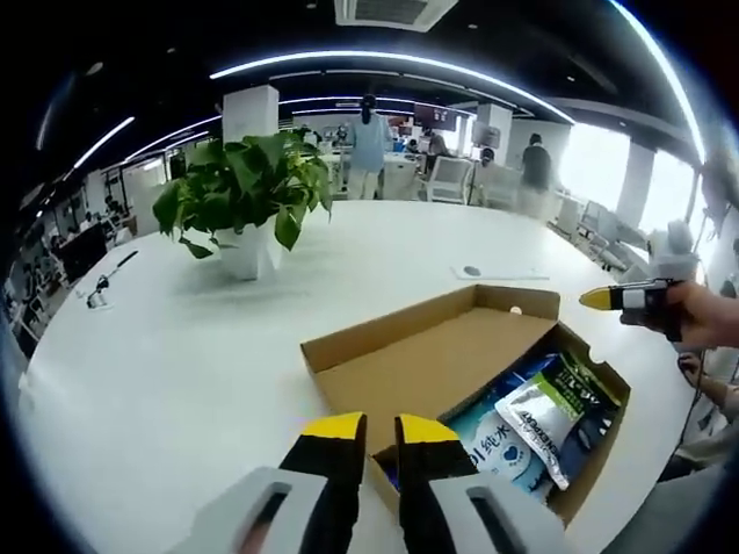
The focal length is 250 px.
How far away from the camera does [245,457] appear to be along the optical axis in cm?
18.3

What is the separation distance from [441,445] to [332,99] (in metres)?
6.493

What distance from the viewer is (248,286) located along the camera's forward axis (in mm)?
449

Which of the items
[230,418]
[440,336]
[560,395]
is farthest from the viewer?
[440,336]

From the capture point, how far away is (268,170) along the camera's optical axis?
33.3 cm

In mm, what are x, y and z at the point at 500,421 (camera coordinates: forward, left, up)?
(179, -125, -135)

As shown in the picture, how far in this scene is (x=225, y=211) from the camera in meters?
0.330

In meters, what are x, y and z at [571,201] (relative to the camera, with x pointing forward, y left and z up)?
(2.935, -3.355, 1.395)

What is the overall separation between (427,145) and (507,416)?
3063 millimetres

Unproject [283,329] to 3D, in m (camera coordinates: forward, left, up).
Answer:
(0.354, 0.133, -0.078)

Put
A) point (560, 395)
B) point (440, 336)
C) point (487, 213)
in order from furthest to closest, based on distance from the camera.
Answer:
point (487, 213)
point (440, 336)
point (560, 395)

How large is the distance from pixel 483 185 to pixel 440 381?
3148 mm

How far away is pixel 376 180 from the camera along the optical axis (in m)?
2.689

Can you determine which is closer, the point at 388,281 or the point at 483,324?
the point at 483,324

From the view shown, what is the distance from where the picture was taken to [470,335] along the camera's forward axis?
0.285 metres

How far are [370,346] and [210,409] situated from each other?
8.99 inches

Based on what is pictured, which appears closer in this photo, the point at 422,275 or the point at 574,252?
the point at 422,275

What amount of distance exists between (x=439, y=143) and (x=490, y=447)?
2857 millimetres

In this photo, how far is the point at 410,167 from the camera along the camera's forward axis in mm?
2718

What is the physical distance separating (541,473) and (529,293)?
24.4cm

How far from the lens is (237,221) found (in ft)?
1.155

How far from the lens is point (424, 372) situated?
0.228 m

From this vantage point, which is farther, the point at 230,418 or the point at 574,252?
the point at 574,252
